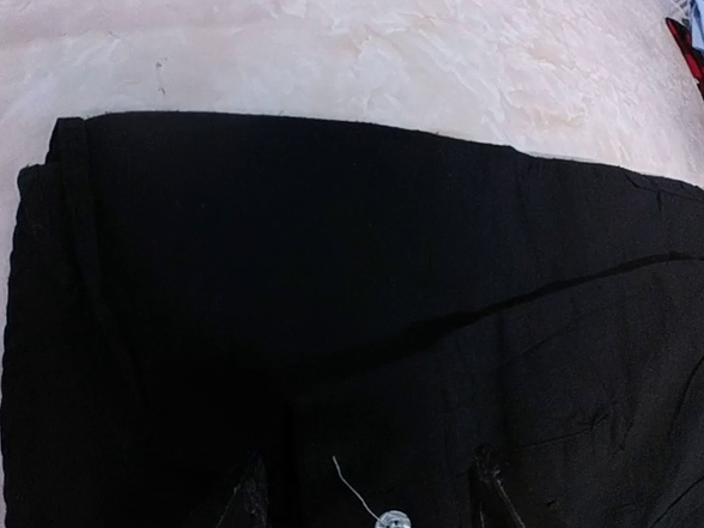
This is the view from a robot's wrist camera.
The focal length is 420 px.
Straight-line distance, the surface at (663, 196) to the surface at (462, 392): 206 millimeters.
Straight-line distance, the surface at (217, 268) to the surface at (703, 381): 271 millimeters.
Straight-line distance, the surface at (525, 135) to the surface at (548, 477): 164 millimeters.
